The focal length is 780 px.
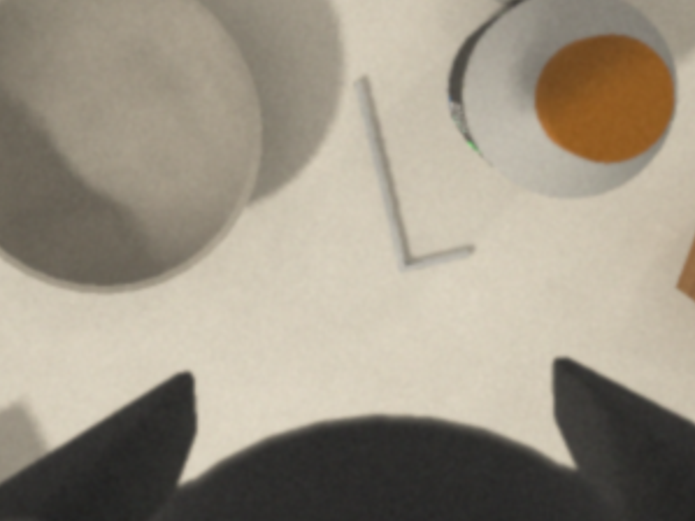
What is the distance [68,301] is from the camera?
0.326m

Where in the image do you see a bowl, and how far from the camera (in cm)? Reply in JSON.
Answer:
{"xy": [96, 129], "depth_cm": 30.5}

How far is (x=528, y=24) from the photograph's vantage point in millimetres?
201

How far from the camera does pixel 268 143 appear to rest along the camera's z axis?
30.7 centimetres

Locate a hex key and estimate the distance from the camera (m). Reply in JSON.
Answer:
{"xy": [387, 196], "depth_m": 0.306}

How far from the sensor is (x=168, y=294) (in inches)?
12.74

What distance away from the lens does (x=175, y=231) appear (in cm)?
30.2

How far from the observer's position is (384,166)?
12.06 inches

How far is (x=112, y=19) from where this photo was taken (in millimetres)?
289

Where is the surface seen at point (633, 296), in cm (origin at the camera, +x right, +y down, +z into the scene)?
(11.4, 1.4, 31.3)

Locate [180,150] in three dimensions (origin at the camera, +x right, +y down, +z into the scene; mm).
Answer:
(-65, -44, 305)

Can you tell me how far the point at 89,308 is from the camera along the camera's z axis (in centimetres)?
32.7

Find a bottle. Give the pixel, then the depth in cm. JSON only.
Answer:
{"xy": [572, 94], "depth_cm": 17.7}
